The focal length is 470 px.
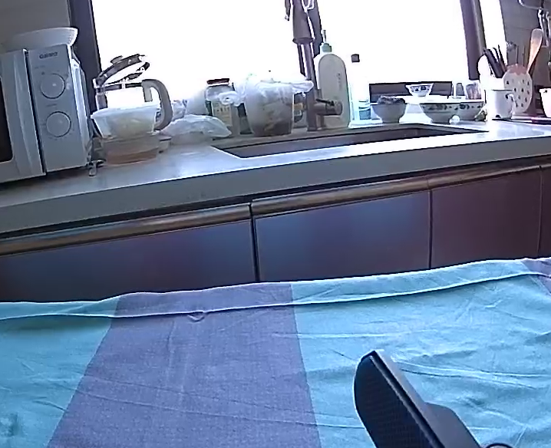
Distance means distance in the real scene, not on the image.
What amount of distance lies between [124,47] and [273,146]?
0.528 metres

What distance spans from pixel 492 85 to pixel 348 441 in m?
1.532

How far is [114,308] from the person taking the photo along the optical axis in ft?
1.407

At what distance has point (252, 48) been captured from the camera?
52.98 inches

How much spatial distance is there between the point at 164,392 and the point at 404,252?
606 millimetres

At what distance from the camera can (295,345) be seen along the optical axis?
0.367 metres

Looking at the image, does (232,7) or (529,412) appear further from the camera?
(232,7)

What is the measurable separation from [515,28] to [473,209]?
1.025 metres

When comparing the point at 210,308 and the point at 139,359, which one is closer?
the point at 139,359

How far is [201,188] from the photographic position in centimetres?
69.3

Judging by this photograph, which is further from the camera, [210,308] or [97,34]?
[97,34]

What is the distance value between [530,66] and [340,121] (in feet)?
2.659

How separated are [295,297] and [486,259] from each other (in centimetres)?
62.5

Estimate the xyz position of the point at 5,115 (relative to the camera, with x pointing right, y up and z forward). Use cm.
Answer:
(-48.1, 20.4, 73.9)

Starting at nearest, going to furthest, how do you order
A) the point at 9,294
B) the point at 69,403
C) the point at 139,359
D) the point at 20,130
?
1. the point at 69,403
2. the point at 139,359
3. the point at 9,294
4. the point at 20,130

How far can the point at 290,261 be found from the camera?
2.497 feet

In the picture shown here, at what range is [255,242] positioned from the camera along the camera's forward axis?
0.737 meters

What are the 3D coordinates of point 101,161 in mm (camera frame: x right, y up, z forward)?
(-368, 136, 955)

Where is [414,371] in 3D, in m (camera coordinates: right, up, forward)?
(0.103, -0.103, 0.318)

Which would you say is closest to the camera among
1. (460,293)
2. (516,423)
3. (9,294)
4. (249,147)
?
(516,423)

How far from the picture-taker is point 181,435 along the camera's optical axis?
0.872ft

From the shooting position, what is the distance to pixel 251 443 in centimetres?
25.9

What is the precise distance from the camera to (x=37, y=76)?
75.5cm
